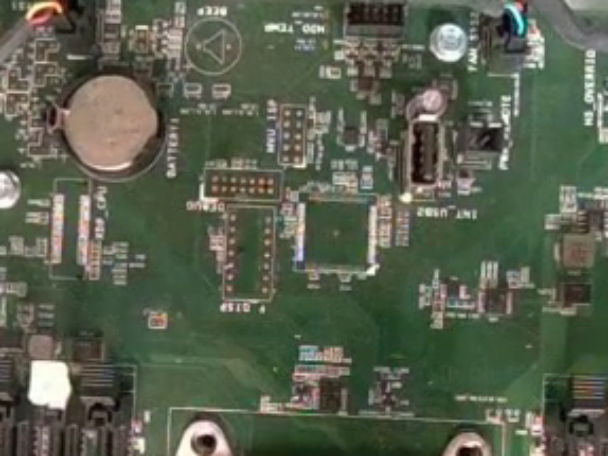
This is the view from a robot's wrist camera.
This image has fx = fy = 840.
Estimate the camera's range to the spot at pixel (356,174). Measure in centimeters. roughly 18.3 centimetres
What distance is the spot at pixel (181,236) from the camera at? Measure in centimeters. roughly 18.1 centimetres
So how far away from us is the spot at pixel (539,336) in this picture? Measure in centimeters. roughly 17.8 centimetres
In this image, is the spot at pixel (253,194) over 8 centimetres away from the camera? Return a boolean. true
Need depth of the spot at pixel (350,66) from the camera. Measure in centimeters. roughly 18.6 centimetres
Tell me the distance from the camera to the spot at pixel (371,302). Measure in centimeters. roughly 17.9 centimetres
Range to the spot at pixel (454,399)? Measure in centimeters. roughly 17.6 centimetres
